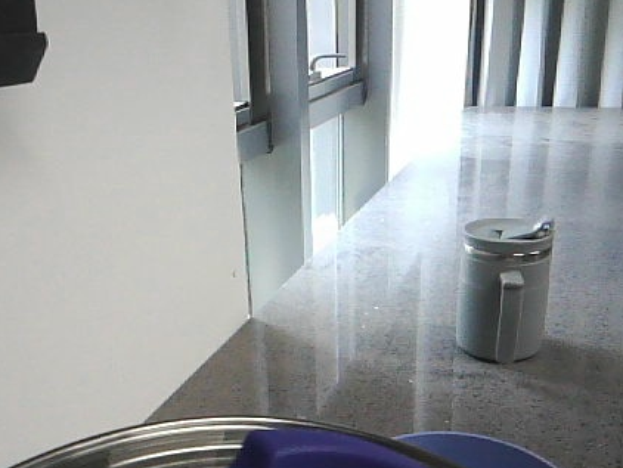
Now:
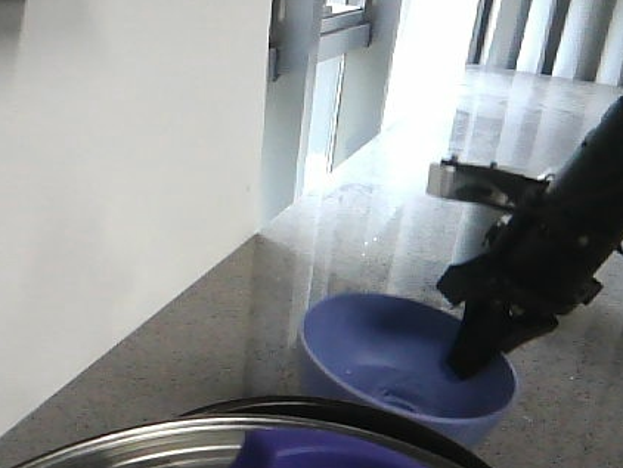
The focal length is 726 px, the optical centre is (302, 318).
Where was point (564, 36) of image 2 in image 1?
[560, 64]
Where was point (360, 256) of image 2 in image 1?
[361, 328]
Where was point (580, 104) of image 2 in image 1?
[586, 131]
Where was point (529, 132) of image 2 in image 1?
[537, 169]
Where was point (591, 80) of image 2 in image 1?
[594, 105]
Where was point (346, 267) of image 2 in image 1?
[347, 344]
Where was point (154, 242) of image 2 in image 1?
[128, 352]
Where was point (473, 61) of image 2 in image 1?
[471, 103]
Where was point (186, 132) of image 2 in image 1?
[150, 232]
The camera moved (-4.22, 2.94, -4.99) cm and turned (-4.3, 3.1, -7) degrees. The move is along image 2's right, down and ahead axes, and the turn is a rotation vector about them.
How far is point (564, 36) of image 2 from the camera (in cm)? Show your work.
Same point in image 1: (560, 64)
Lens distortion: small
With the camera's turn undone = (560, 64) rotated by (4.3, -3.1, 7) degrees = (555, 38)
Disparity in x = 555 - 564 = -9 px, too small to triangulate
Depth ≈ 220.1 cm
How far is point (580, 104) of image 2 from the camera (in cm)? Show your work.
Same point in image 1: (586, 131)
Lens distortion: small
With the camera's turn undone = (586, 131) rotated by (4.3, -3.1, 7) degrees = (571, 110)
Disparity in x = 571 - 580 = -9 px, too small to triangulate
Depth ≈ 185.2 cm
